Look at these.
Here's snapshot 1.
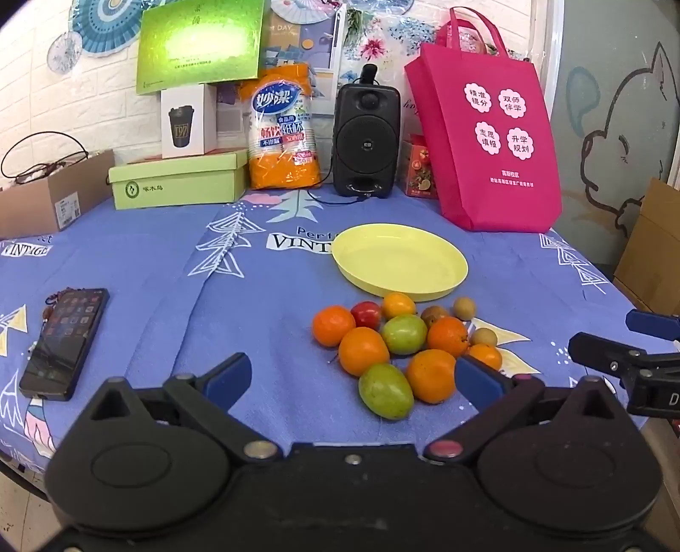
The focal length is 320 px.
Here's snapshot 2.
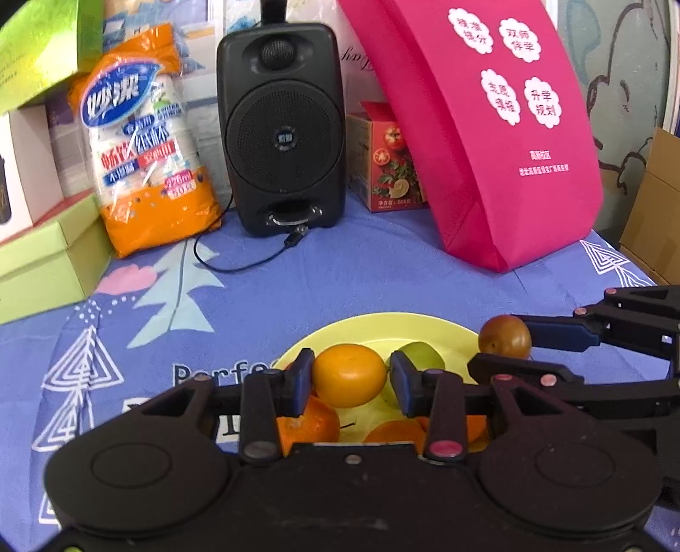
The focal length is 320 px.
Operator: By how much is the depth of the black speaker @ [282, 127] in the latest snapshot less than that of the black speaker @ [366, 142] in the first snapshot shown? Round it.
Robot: 30 centimeters
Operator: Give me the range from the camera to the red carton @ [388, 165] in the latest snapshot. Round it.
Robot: 35 centimeters
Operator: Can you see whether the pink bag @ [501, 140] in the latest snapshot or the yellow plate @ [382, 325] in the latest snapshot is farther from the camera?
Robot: the pink bag
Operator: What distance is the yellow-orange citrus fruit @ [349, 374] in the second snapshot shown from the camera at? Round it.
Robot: 13 centimeters
